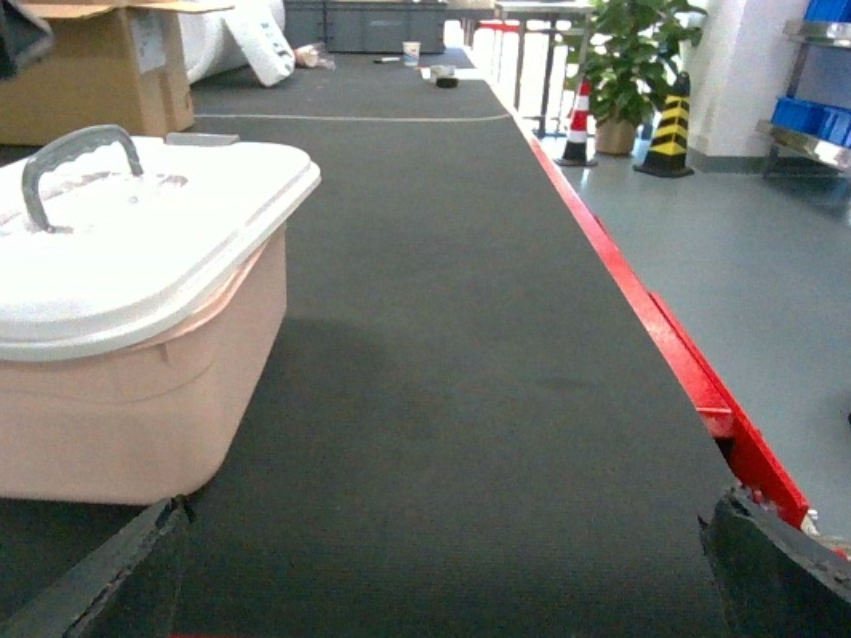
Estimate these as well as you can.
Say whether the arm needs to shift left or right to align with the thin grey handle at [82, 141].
left
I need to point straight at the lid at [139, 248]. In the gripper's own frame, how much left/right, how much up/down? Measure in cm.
14.7 centimeters to the left, 4.8 centimeters down
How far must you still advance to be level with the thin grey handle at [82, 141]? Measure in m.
0.350 meters
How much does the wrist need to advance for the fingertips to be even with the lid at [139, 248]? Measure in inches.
10.2 inches
